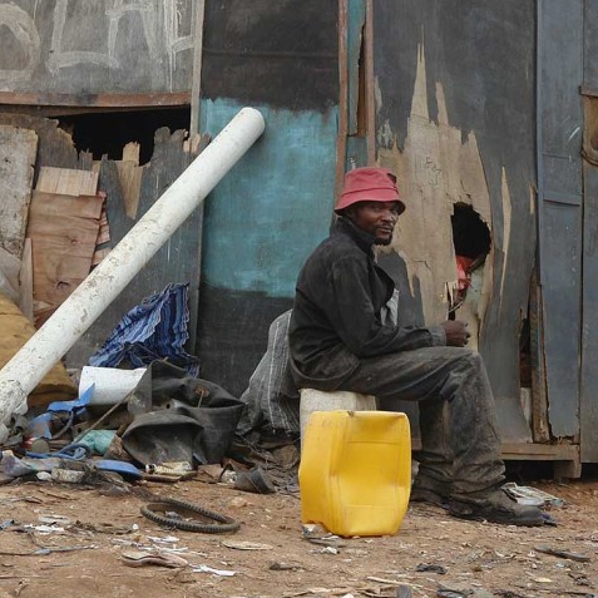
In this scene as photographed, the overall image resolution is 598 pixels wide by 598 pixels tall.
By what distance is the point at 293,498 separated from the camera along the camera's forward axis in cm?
706

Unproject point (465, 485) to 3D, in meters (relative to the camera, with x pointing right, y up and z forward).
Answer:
(0.89, -0.99, 7.11)

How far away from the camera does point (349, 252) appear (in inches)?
273

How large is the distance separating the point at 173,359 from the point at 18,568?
3863mm

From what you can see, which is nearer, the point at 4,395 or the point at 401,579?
the point at 401,579

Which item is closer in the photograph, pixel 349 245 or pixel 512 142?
pixel 349 245

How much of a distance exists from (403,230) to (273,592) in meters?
3.80

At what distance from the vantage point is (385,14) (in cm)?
822

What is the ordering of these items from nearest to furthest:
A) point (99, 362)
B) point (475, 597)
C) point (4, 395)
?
point (475, 597) → point (4, 395) → point (99, 362)

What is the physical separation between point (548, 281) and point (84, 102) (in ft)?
11.3

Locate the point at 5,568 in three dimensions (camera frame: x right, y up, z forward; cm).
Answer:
(-102, -94, 465)

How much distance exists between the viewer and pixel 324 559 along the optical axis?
5490 millimetres

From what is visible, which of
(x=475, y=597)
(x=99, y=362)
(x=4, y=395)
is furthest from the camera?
(x=99, y=362)

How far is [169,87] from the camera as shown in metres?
8.96

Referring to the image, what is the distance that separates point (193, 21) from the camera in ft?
29.2

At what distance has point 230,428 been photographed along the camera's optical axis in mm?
7533

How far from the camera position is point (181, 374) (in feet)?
25.3

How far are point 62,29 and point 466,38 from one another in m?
2.87

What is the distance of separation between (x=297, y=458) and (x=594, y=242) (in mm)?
3070

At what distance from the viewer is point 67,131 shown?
9.50 m

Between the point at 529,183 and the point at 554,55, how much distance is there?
3.17 feet

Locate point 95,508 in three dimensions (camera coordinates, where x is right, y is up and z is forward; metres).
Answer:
(-0.93, -0.96, 6.12)
